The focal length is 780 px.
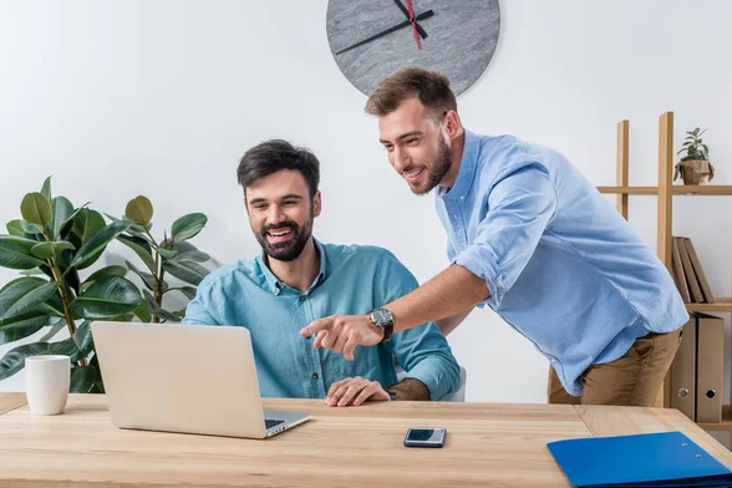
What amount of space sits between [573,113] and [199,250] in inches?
66.9

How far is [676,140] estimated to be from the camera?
10.6 feet

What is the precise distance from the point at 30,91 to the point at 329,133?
4.54ft

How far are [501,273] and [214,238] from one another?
1.97m

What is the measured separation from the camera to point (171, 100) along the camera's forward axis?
348cm

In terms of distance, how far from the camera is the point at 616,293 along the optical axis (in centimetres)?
211

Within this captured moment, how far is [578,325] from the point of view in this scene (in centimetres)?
214

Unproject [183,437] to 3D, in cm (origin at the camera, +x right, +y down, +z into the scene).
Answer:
(-34, 36, 147)

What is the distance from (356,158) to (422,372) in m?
1.53

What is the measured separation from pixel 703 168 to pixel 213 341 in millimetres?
2271

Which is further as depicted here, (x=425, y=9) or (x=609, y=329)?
(x=425, y=9)

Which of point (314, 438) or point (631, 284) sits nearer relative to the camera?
point (314, 438)

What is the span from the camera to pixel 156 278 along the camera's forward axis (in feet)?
10.7

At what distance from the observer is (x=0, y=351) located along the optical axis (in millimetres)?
3572

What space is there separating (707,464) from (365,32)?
253 cm

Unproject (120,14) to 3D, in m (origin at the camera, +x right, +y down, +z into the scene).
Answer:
(-1.09, -1.02, 3.48)

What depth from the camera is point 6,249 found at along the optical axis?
2.95 meters

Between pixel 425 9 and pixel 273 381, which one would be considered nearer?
pixel 273 381

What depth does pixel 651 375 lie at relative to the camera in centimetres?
214

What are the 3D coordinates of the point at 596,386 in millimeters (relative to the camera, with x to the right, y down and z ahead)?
(638, 394, 2165)

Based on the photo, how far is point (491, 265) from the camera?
5.68 ft

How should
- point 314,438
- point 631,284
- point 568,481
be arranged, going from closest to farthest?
point 568,481
point 314,438
point 631,284

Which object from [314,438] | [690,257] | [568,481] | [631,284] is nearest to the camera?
[568,481]
